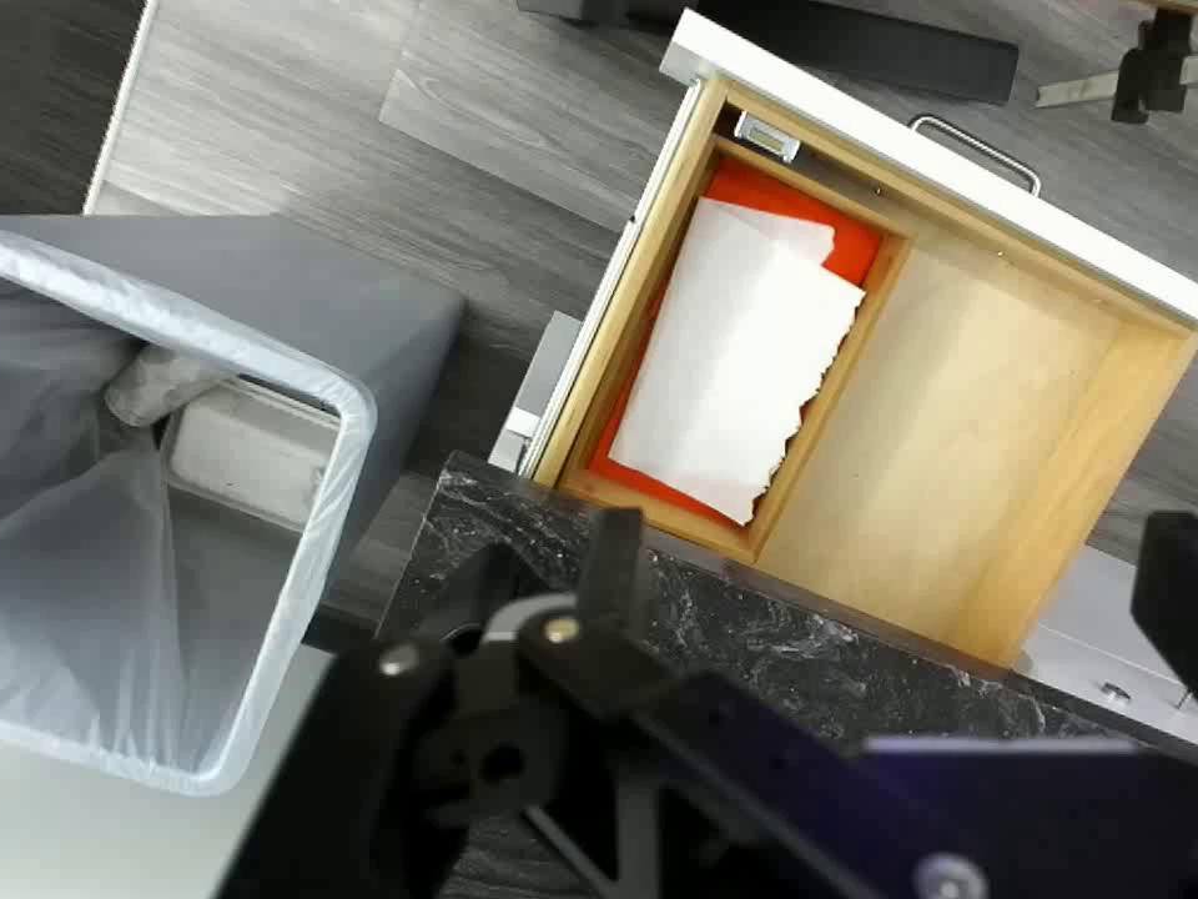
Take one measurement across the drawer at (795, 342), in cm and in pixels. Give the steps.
Actual span ~ 39.0 cm
Edge pixels: (618, 248), (1103, 506)
Span in the image = sqrt((1103 - 618)**2 + (506 - 248)**2) = 549 px
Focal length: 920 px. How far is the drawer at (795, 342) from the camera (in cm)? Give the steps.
Distance = focal length * actual span / span in the image = 920 * 39.0 / 549 = 65.4 cm
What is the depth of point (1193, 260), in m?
1.46
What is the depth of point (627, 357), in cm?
63.3
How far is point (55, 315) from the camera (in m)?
0.88
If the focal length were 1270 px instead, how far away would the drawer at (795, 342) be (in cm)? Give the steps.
Distance = focal length * actual span / span in the image = 1270 * 39.0 / 549 = 90.2 cm
